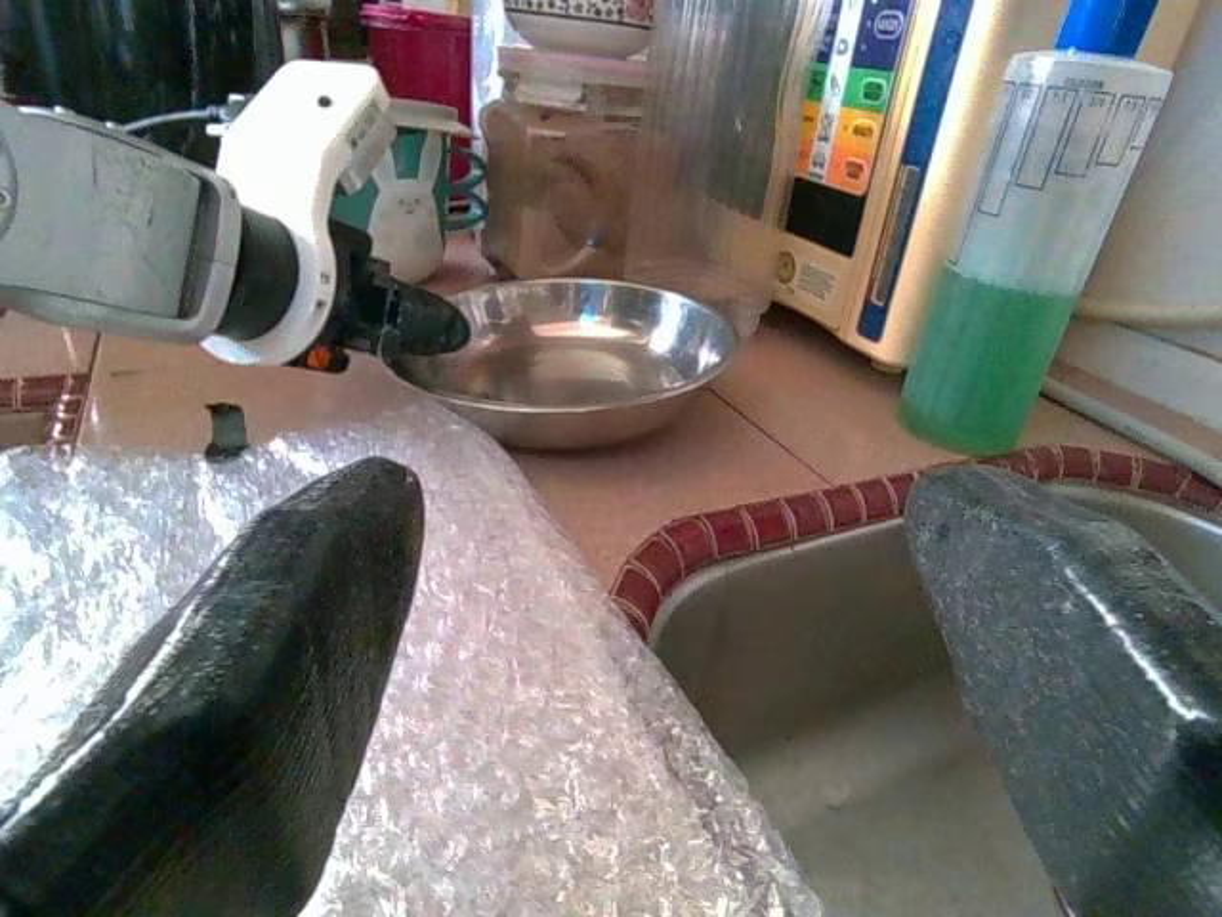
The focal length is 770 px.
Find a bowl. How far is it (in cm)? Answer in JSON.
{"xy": [569, 363], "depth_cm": 39.1}
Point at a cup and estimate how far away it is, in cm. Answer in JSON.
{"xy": [409, 195], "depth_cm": 46.9}
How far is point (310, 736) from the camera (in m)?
0.06
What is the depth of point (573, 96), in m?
0.45
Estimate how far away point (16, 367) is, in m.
0.36
